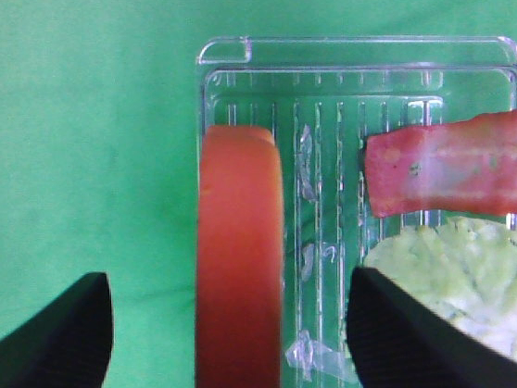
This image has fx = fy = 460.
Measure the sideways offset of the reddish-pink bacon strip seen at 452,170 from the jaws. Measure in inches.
4.2 right

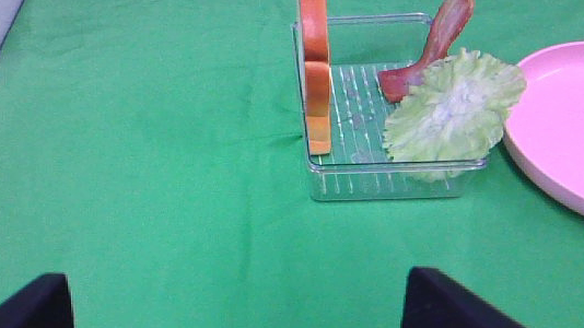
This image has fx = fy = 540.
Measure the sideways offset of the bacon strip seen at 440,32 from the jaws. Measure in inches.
7.4 right

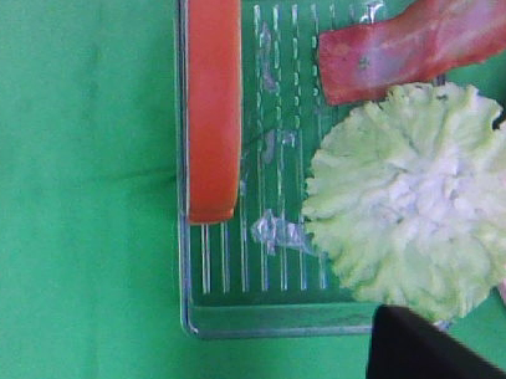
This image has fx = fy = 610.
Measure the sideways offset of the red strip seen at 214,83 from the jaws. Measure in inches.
0.6 right

